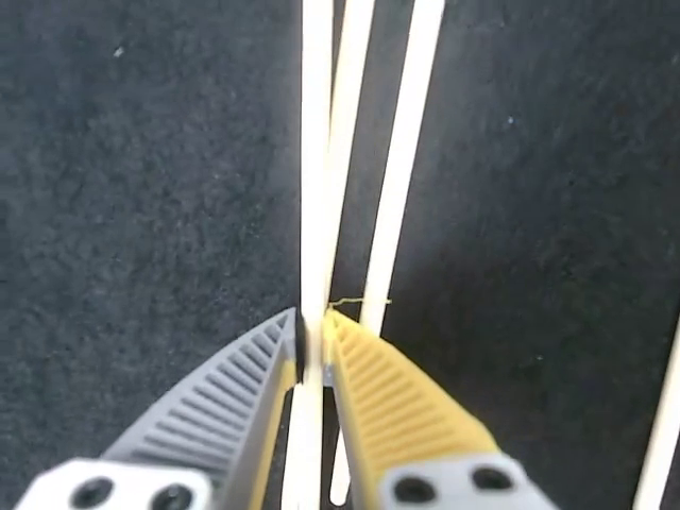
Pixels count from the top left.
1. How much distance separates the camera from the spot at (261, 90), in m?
0.102 m
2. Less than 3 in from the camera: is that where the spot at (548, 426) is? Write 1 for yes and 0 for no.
0
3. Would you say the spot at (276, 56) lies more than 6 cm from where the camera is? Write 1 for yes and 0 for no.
1
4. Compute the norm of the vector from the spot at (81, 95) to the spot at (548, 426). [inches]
5.5 in
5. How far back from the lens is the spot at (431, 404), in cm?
9.5 cm
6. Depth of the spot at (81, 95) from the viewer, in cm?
10.3 cm
